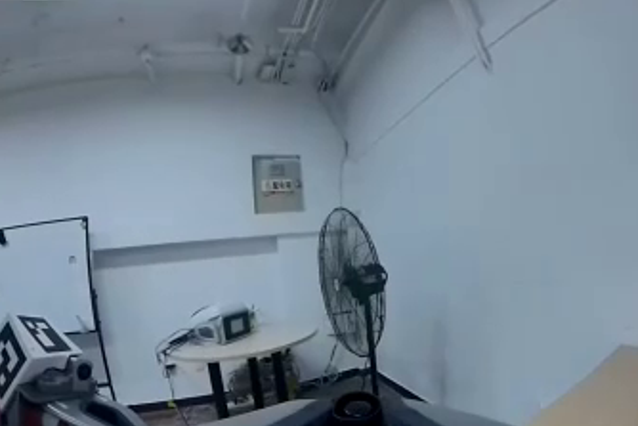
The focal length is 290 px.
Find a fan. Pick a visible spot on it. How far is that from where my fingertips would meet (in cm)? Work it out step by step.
Where the fingertips would meet: at (341, 390), depth ≈ 10.7 cm
Fan: at (350, 274), depth ≈ 149.7 cm
Ahead = object depth − fingertip depth = 149.7 − 10.7 = 139.0 cm
Right of the fingertips ≈ -4.0 cm
Down from the fingertips ≈ 4.5 cm
Distance = √(ahead² + right² + down²) = √(139.0² + (-4.0)² + 4.5²) = 139.1 cm
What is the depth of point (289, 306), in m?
2.54
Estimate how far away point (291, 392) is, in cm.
220.3
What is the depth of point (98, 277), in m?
1.86
